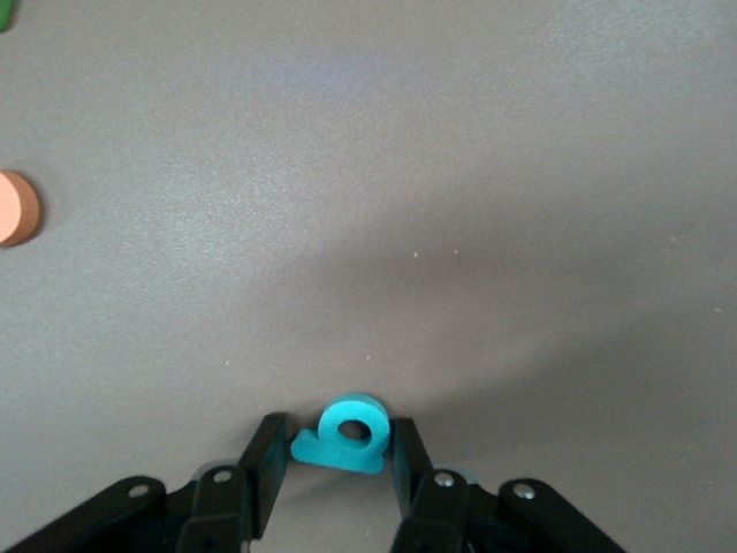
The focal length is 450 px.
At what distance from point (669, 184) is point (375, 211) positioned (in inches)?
3.77

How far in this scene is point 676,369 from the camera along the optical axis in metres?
0.149

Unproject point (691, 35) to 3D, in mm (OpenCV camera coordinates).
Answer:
(100, -76, 139)

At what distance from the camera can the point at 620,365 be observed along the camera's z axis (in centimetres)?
15.0

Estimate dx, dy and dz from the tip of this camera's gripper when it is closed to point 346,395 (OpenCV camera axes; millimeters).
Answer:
(2, -19, -11)

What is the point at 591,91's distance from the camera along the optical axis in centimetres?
14.1

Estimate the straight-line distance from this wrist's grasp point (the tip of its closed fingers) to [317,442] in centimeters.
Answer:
1.7

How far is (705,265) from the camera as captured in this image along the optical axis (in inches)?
5.73

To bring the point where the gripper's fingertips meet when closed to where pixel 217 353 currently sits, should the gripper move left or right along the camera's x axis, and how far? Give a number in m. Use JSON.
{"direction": "left", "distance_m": 0.043}

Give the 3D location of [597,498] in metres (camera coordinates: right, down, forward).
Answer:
(0.079, 0.077, 0.155)

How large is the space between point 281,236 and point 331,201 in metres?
0.020

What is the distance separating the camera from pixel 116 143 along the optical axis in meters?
0.148

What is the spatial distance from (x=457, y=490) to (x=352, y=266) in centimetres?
7.4

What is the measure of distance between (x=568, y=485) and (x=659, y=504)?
0.106ft

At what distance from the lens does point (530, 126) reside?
14.3 centimetres

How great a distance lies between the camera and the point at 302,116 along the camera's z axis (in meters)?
0.145

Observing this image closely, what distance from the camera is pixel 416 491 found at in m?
0.114

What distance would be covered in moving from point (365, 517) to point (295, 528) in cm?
2.6

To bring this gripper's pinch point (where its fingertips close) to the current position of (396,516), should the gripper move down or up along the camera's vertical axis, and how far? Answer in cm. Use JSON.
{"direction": "down", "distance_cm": 2.5}

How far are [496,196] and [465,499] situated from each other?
0.091 m

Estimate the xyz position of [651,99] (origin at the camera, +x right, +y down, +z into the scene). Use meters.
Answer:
(0.089, -0.057, 0.141)

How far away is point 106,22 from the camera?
144 mm
